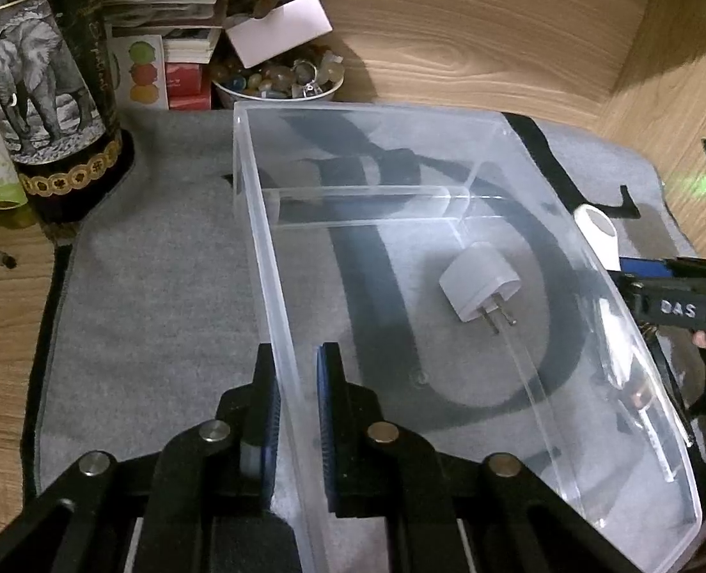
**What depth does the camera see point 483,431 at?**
7.3 in

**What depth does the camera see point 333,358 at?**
4.3 in

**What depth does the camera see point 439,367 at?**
7.9 in

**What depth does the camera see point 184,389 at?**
6.4 in

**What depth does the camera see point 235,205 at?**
8.5 in

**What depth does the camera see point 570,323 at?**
7.4 in

